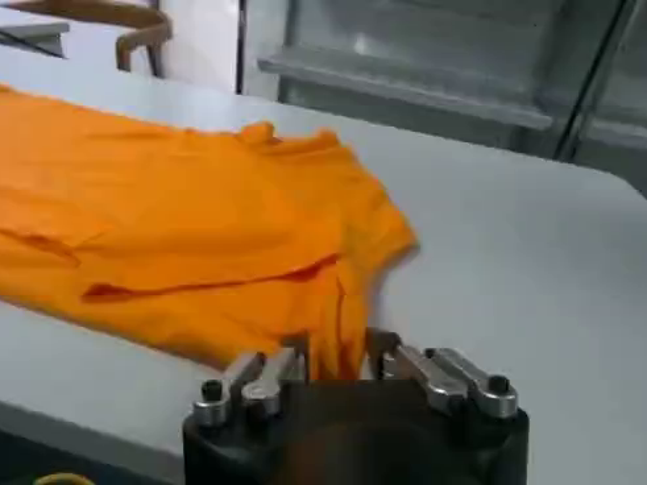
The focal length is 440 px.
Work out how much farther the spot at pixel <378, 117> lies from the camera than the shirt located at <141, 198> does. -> around 133.7 centimeters
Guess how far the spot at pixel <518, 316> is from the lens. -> around 30.8 centimeters
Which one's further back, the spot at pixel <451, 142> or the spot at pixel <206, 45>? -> the spot at pixel <206, 45>
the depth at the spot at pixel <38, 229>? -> around 30.6 centimeters
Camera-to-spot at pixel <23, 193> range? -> around 34.6 centimeters
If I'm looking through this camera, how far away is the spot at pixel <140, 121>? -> around 51.6 centimeters
